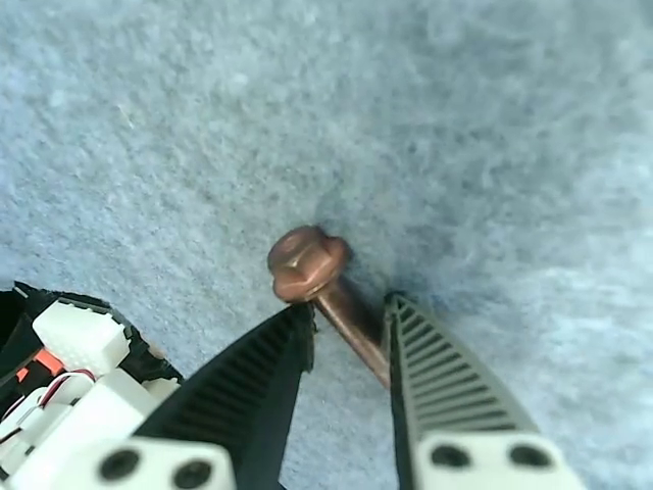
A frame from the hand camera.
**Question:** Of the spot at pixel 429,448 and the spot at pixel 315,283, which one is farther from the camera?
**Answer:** spot at pixel 315,283

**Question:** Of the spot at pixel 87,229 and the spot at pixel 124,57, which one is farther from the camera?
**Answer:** spot at pixel 87,229

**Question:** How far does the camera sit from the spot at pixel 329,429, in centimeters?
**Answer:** 21.1

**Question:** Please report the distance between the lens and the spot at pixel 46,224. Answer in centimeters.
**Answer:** 21.3

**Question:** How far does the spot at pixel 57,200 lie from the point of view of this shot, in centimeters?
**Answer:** 18.7

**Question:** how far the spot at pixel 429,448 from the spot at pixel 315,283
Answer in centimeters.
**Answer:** 4.9

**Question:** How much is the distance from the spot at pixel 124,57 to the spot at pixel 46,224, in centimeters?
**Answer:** 13.5

